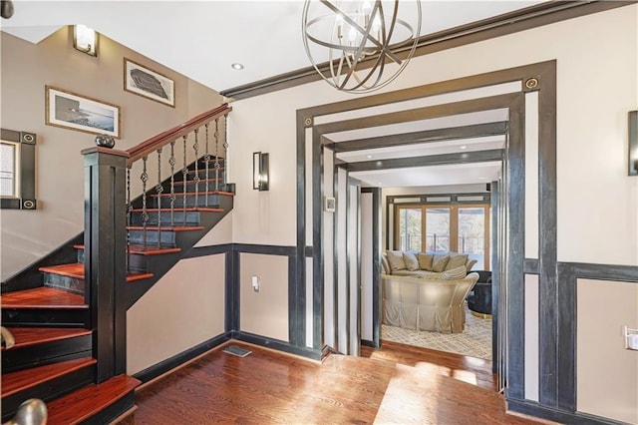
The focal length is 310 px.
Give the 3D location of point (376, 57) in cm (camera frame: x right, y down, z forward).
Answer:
(50, -135, 269)

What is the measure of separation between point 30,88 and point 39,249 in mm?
1520

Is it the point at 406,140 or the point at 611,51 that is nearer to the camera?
the point at 611,51

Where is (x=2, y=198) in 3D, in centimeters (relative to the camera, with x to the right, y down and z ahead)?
(-274, -13, 268)

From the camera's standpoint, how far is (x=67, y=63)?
10.5 ft

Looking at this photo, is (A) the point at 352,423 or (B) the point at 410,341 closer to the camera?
(A) the point at 352,423

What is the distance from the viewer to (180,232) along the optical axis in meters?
2.81

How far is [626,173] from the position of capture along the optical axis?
189 cm

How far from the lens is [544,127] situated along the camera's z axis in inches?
82.4

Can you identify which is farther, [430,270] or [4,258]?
[430,270]

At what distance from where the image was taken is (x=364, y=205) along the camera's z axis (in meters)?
5.21

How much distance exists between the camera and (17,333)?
207cm

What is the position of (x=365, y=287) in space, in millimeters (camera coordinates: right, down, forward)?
(752, 1221, 5023)

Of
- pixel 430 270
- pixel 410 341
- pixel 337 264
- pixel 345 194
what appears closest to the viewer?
pixel 337 264

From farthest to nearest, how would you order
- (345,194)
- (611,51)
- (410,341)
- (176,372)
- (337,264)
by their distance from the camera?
(410,341)
(345,194)
(337,264)
(176,372)
(611,51)

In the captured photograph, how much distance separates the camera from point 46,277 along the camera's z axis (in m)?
2.87

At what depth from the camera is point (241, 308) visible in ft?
11.1

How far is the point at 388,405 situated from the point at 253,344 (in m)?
1.58

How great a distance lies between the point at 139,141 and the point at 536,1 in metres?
4.20

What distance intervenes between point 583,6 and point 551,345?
2.22 meters

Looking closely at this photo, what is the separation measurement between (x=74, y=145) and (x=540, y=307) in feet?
14.5

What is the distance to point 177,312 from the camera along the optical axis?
279 cm

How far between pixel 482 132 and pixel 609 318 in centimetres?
159
